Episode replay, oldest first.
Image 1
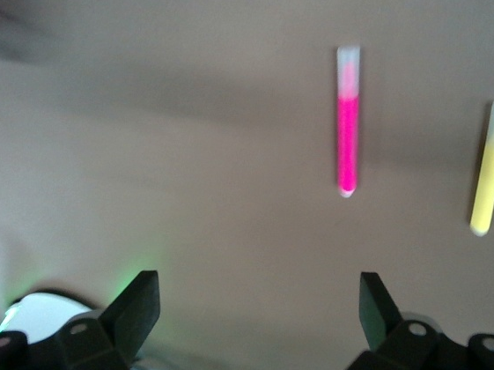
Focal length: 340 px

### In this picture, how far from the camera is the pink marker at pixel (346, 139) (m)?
Depth: 0.277 m.

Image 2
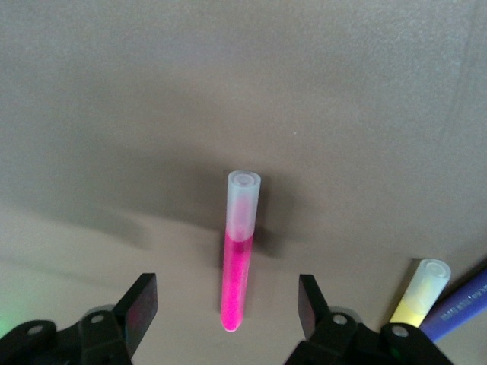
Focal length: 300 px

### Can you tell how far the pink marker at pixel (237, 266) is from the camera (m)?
0.170 m or so.

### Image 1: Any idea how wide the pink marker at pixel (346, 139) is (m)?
Probably around 0.017 m.

